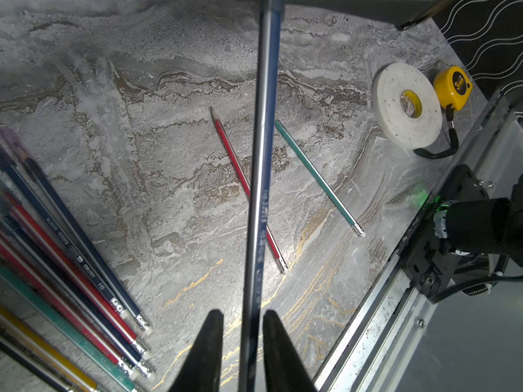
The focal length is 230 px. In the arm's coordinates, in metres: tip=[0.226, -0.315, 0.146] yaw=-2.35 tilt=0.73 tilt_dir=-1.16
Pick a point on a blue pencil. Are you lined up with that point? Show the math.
Blue pencil: at (260, 178)
Where the gripper would land if lowered vertically: (245, 326)
Offset right in the image ≈ -0.003 m
Offset up in the image ≈ 0.052 m
Image right, in the arm's axes = (cos(yaw), sin(yaw)) = (cos(-2.35), sin(-2.35)) = (-0.703, -0.711)
Image up, in the arm's axes = (-sin(yaw), cos(yaw)) = (0.711, -0.703)
Move = offset right · image right + offset up · image up = -0.003 · (-0.703, -0.711) + 0.052 · (0.711, -0.703) = (0.039, -0.034) m
Goal = tip + move = (0.226, -0.315) + (0.039, -0.034) = (0.265, -0.349) m
Distance to move = √(0.039² + (-0.034)²) = 0.052 m
Lined up (within 0.02 m)? 0.052 ≥ 0.02, so no
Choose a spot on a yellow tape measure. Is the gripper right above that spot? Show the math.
Yellow tape measure: at (452, 85)
Where the gripper would land if lowered vertically: (245, 326)
Offset right in the image ≈ 0.354 m
Offset up in the image ≈ 0.244 m
Image right, in the arm's axes = (cos(yaw), sin(yaw)) = (cos(-2.35), sin(-2.35)) = (-0.703, -0.711)
Image up, in the arm's axes = (-sin(yaw), cos(yaw)) = (0.711, -0.703)
Move = offset right · image right + offset up · image up = 0.354 · (-0.703, -0.711) + 0.244 · (0.711, -0.703) = (-0.075, -0.423) m
Goal = tip + move = (0.226, -0.315) + (-0.075, -0.423) = (0.151, -0.738) m
Distance to move = √((-0.075)² + (-0.423)²) = 0.430 m
Lined up (within 0.02 m)? 0.430 ≥ 0.02, so no
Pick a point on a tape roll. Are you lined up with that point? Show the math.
Tape roll: at (405, 105)
Where the gripper would land if lowered vertically: (245, 326)
Offset right in the image ≈ 0.292 m
Offset up in the image ≈ 0.220 m
Image right, in the arm's axes = (cos(yaw), sin(yaw)) = (cos(-2.35), sin(-2.35)) = (-0.703, -0.711)
Image up, in the arm's axes = (-sin(yaw), cos(yaw)) = (0.711, -0.703)
Move = offset right · image right + offset up · image up = 0.292 · (-0.703, -0.711) + 0.220 · (0.711, -0.703) = (-0.049, -0.362) m
Goal = tip + move = (0.226, -0.315) + (-0.049, -0.362) = (0.177, -0.677) m
Distance to move = √((-0.049)² + (-0.362)²) = 0.365 m
Lined up (within 0.02 m)? 0.365 ≥ 0.02, so no
